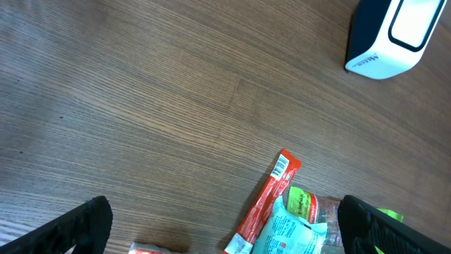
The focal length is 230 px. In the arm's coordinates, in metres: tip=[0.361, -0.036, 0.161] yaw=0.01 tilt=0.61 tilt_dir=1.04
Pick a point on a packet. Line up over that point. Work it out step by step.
Packet: at (287, 166)
Going straight down, the gripper lands at: (172, 165)
Offset right in the picture ≈ 0.151 m
Offset up in the picture ≈ -0.005 m
Picture right, in the arm's axes = (cos(yaw), sin(yaw)) = (cos(0.01), sin(0.01)) = (1.000, 0.010)
Picture up, in the arm's axes = (-sin(yaw), cos(yaw)) = (-0.010, 1.000)
Move = offset right * picture right + offset up * picture up = 0.151 * (1.000, 0.010) + (-0.005) * (-0.010, 1.000) = (0.151, -0.003) m
Goal = tip + move = (0.361, -0.036) + (0.151, -0.003) = (0.512, -0.039) m
Length of the move = sqrt(0.151^2 + (-0.003)^2) = 0.151 m
Lined up before moving (within 0.02 m)? 0.151 >= 0.02, so no
